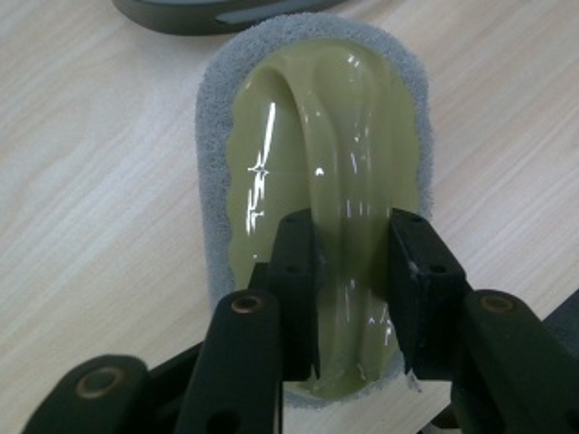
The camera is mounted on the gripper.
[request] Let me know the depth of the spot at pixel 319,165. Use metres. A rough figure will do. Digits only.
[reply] 0.09
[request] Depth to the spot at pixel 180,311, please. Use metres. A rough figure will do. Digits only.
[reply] 0.20
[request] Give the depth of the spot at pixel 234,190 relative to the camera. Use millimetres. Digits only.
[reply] 108
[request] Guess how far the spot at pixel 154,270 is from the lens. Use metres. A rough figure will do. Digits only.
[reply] 0.20
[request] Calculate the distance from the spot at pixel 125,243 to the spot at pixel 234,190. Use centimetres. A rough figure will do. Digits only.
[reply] 11
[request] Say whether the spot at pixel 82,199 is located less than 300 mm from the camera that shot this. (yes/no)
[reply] yes
